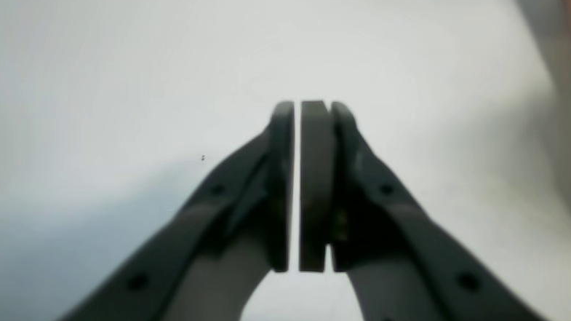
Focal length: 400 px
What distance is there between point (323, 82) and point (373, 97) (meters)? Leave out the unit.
0.026
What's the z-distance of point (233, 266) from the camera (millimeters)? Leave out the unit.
84
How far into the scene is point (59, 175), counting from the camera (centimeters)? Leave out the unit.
25.4
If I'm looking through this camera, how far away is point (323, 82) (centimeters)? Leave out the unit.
19.6
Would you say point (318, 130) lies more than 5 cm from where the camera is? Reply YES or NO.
YES
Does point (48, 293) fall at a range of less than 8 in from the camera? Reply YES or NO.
NO
